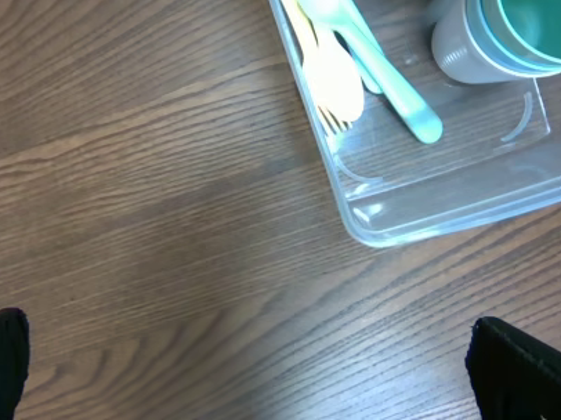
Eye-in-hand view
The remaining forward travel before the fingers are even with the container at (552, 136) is 8.9 inches.
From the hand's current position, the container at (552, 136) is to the right.
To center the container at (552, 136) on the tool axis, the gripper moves 8.4 inches to the right and 1.7 inches down.
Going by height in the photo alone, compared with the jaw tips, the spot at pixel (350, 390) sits lower.
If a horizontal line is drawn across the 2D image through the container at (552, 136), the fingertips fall below it.
